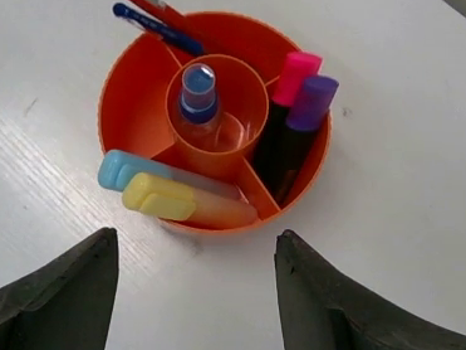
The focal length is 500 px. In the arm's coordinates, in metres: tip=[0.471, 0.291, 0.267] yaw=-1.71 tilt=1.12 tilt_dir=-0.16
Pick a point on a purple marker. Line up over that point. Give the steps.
Purple marker: pixel (313, 98)
Spot straight below the gripper: (196, 276)
Error right in the image ~ 0.071 m
Error up in the image ~ 0.102 m
Image right, in the arm's axes = (cos(yaw), sin(yaw)) = (cos(-1.71), sin(-1.71)) = (-0.139, -0.990)
Image up, in the arm's axes = (-sin(yaw), cos(yaw)) = (0.990, -0.139)
Move = error right * image right + error up * image up = 0.071 * (-0.139, -0.990) + 0.102 * (0.990, -0.139) = (0.091, -0.084) m
Target = tip + move = (0.471, 0.291) + (0.091, -0.084) = (0.562, 0.207) m
Distance to move = sqrt(0.091**2 + (-0.084)**2) = 0.124 m
Already lined up (within 0.02 m)? 0.124 >= 0.02, so no
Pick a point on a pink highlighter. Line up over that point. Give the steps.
Pink highlighter: pixel (302, 66)
Spot straight below the gripper: (196, 276)
Error right in the image ~ 0.064 m
Error up in the image ~ 0.123 m
Image right, in the arm's axes = (cos(yaw), sin(yaw)) = (cos(-1.71), sin(-1.71)) = (-0.139, -0.990)
Image up, in the arm's axes = (-sin(yaw), cos(yaw)) = (0.990, -0.139)
Move = error right * image right + error up * image up = 0.064 * (-0.139, -0.990) + 0.123 * (0.990, -0.139) = (0.113, -0.080) m
Target = tip + move = (0.471, 0.291) + (0.113, -0.080) = (0.584, 0.211) m
Distance to move = sqrt(0.113**2 + (-0.080)**2) = 0.138 m
Already lined up (within 0.02 m)? 0.138 >= 0.02, so no
